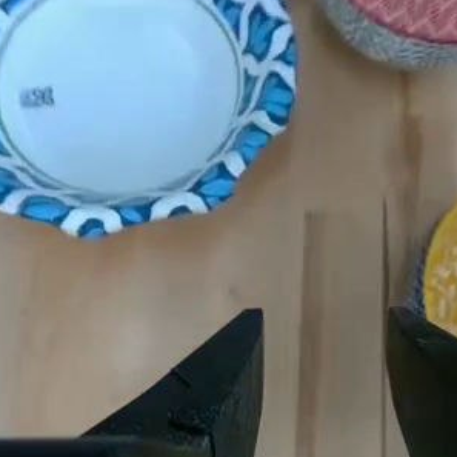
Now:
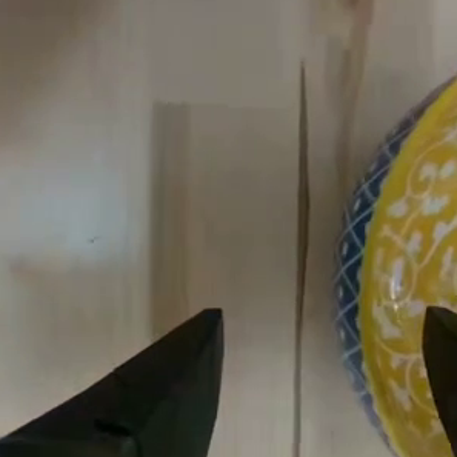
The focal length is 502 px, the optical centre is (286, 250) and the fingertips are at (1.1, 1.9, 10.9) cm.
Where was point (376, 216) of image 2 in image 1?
[427, 273]
